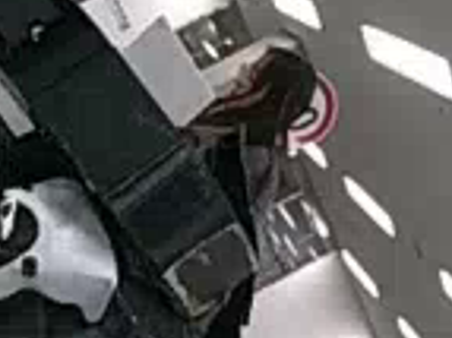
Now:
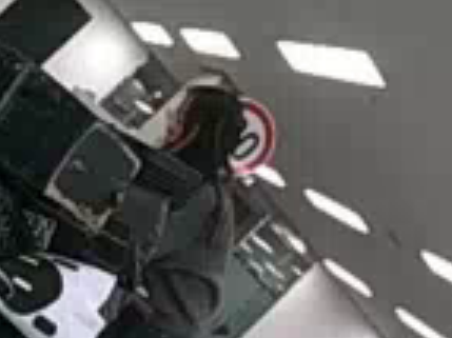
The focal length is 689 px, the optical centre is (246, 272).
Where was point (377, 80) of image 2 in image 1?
[450, 91]
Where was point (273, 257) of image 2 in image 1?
[294, 233]
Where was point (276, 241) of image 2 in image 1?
[301, 219]
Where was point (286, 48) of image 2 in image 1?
[368, 34]
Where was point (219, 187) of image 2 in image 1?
[272, 156]
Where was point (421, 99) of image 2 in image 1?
out of view
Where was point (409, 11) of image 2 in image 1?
out of view
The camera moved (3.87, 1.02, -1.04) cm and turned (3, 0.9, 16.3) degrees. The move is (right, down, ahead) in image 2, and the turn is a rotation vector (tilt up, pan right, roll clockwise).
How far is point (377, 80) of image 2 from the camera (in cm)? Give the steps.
Same point in image 1: (450, 91)
Lens distortion: small
Without the rotation = (450, 91) rotated by (-3, -0.9, -16.3) degrees = (383, 82)
Shift in x = 383 - 377 = 6 px, too small to triangulate
Depth by eye ≈ 397.7 cm
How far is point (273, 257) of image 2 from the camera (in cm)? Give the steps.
Same point in image 1: (294, 233)
Lens distortion: small
Without the rotation = (294, 233) rotated by (-3, -0.9, -16.3) degrees = (275, 258)
Shift in x = 275 - 273 = 2 px, too small to triangulate
Depth by eye ≈ 759.0 cm
